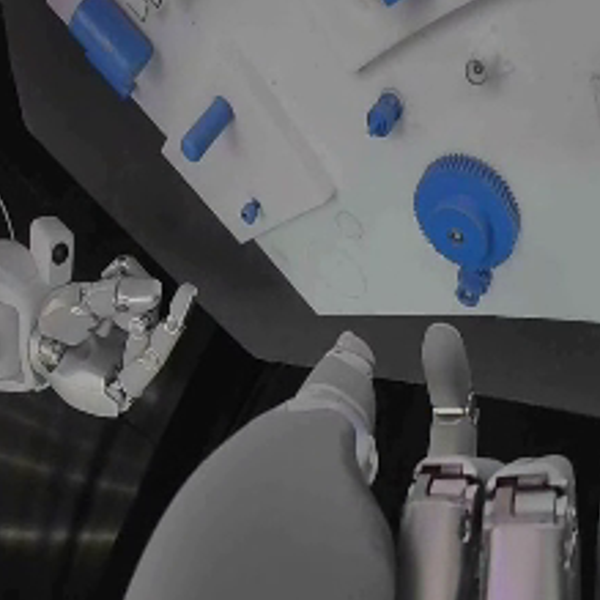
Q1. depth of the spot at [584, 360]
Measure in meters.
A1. 0.213m.

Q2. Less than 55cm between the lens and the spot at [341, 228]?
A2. Yep.

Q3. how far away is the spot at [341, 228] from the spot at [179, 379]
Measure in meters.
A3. 1.210m.

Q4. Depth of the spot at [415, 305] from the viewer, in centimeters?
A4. 31.0cm.

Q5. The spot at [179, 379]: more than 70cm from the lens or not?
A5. Yep.

